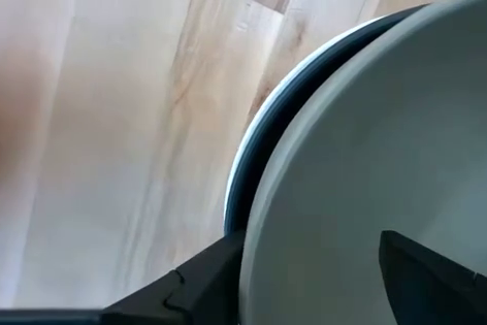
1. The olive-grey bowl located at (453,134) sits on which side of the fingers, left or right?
Going by the photo, right.
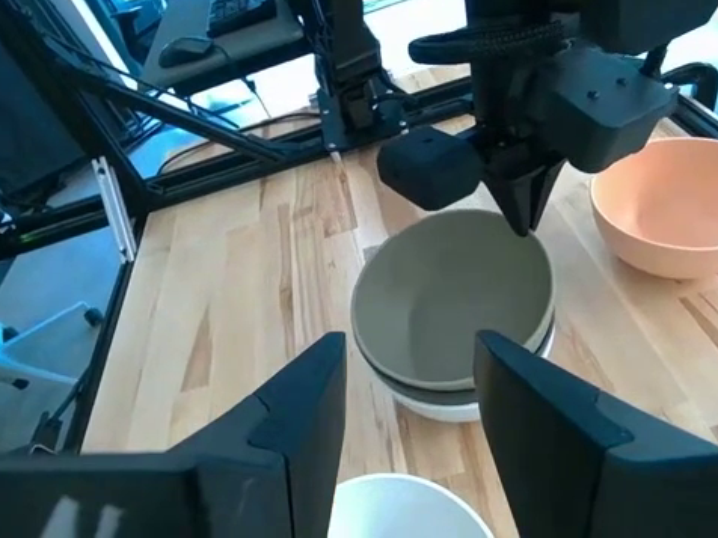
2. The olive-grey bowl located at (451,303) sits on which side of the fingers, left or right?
Going by the photo, right.
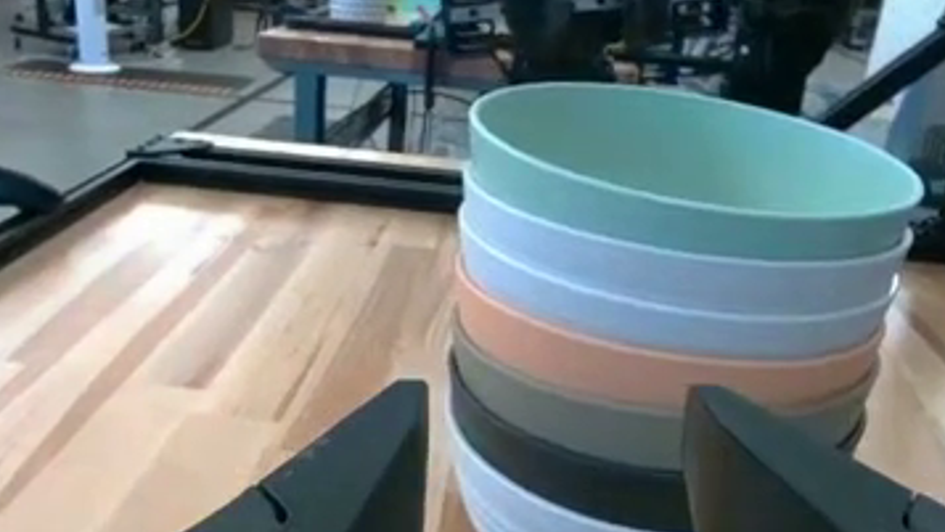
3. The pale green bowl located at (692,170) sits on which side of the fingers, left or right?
Going by the photo, right.
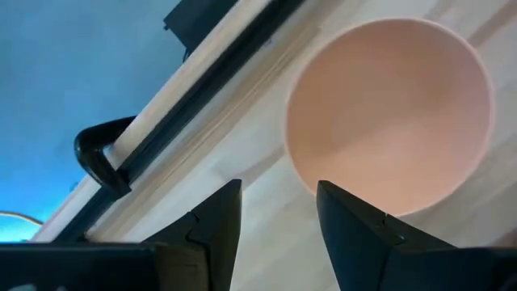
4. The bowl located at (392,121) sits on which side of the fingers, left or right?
Going by the photo, right.
